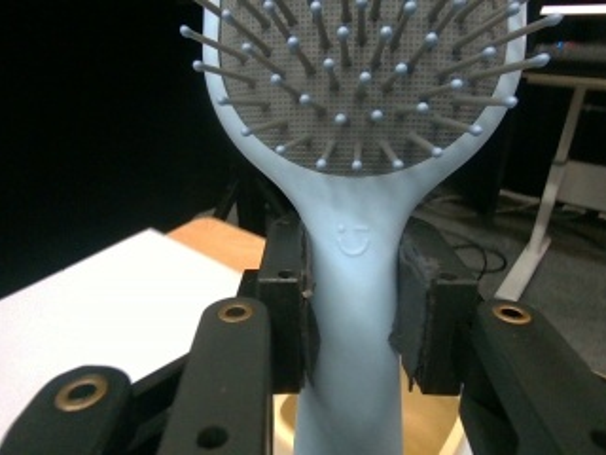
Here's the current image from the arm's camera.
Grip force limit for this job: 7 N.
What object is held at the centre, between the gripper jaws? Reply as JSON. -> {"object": "hairbrush"}
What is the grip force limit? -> 7 N
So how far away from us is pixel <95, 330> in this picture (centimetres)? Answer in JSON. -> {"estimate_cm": 41.3}
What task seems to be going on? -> The gripper is holding a hairbrush by its handle, seemingly to pick it up or move it.
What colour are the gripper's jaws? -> The gripper's jaws are black.
